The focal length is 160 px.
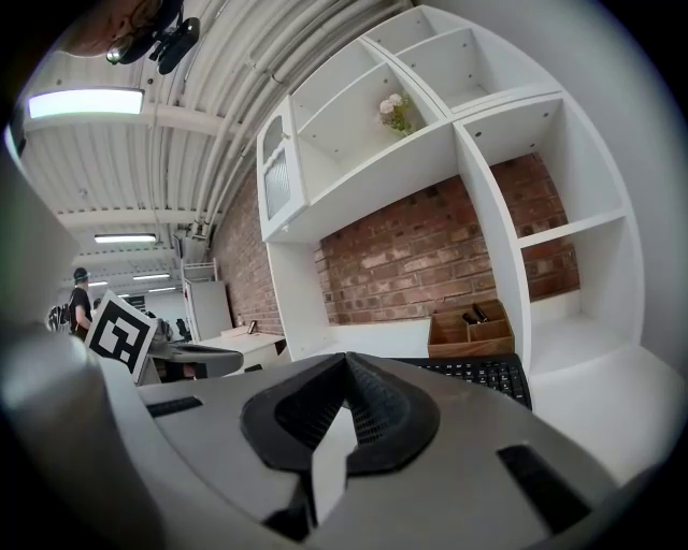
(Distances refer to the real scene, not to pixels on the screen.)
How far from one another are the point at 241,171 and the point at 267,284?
1.503 meters

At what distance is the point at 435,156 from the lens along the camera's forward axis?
0.312 metres

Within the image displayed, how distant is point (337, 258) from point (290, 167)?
46.5 centimetres

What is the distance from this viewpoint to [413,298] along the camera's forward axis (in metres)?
0.597

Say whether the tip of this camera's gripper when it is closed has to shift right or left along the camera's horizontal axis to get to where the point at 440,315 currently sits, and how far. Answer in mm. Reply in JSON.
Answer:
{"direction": "right", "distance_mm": 276}

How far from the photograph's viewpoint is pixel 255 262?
1.458m

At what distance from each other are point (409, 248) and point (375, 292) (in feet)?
0.772

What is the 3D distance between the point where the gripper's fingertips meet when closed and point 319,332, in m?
0.674

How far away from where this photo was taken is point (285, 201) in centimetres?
51.7

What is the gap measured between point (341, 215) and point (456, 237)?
412mm

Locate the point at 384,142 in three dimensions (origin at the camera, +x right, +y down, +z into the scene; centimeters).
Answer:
(14.9, -50.9, 51.4)

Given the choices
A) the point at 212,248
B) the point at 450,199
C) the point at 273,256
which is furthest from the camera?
the point at 212,248

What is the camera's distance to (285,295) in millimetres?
643

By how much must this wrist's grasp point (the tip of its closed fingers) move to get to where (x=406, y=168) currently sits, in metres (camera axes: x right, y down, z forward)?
(0.162, -0.322, 0.246)

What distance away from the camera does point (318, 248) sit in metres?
0.892

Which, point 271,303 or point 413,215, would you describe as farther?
point 271,303

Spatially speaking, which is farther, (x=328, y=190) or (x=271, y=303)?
(x=271, y=303)

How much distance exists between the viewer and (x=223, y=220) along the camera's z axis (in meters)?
2.305

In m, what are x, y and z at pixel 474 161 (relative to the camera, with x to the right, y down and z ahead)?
(0.233, -0.205, 0.211)

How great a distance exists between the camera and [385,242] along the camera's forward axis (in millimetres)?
648

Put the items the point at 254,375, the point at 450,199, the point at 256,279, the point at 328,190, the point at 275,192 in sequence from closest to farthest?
the point at 254,375 → the point at 328,190 → the point at 450,199 → the point at 275,192 → the point at 256,279

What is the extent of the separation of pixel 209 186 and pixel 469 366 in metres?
3.017

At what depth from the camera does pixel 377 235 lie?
66.7cm

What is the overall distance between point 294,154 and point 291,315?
60.7 cm

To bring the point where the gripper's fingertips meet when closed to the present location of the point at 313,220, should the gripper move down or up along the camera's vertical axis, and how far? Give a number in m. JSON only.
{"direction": "up", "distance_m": 0.245}

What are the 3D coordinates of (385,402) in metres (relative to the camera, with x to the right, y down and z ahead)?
(0.019, 0.060, 0.064)

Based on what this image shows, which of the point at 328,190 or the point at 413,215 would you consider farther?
the point at 413,215
